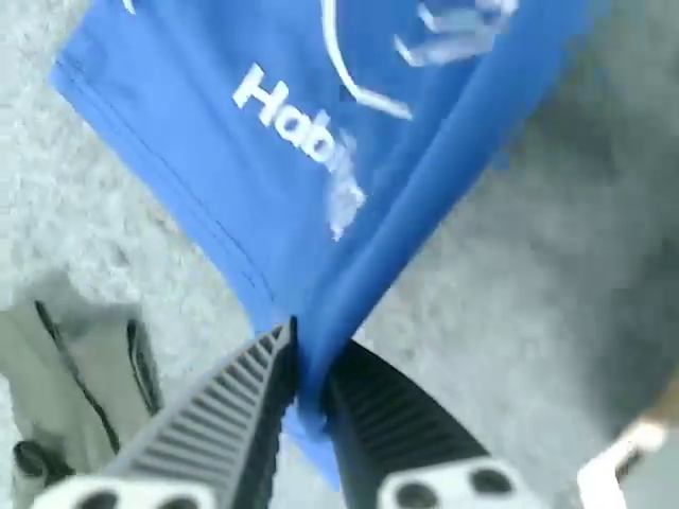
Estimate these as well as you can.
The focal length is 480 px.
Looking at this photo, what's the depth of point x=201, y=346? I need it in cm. 25.4cm
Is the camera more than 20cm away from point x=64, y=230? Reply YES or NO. YES
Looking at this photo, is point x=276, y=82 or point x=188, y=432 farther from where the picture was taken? Point x=276, y=82
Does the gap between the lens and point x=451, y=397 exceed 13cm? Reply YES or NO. YES
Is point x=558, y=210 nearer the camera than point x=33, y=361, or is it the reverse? Point x=558, y=210
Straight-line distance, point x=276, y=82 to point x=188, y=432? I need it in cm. 15.0cm
